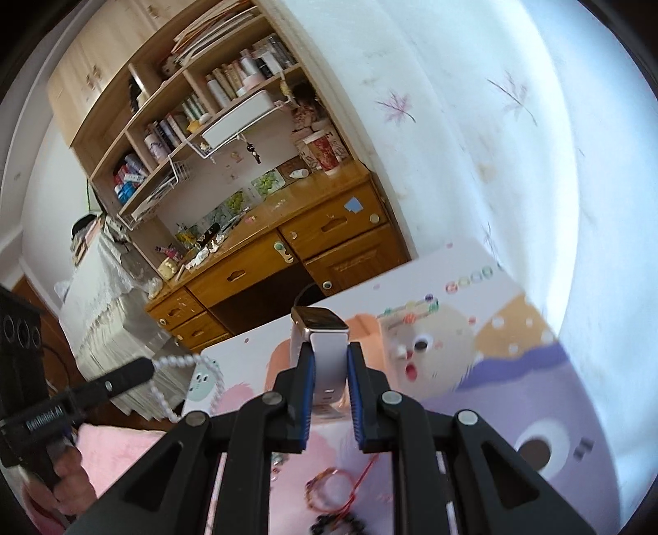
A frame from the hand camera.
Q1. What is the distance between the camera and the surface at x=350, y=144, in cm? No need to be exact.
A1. 84 cm

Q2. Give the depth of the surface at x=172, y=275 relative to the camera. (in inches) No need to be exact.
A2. 41 in

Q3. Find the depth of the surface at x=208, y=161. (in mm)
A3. 1110 mm

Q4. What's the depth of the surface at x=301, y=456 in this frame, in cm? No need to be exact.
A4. 27 cm

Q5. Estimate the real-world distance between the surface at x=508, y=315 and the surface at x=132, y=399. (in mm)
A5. 2196 mm

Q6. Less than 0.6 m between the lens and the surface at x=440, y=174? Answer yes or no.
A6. yes

